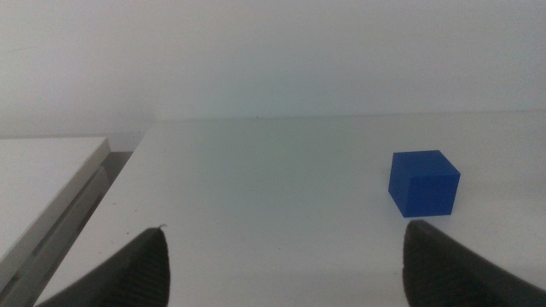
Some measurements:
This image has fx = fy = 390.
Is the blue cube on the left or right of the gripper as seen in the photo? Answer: Right.
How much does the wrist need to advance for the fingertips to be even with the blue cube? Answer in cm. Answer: 24.5 cm.
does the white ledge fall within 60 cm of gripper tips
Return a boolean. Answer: True
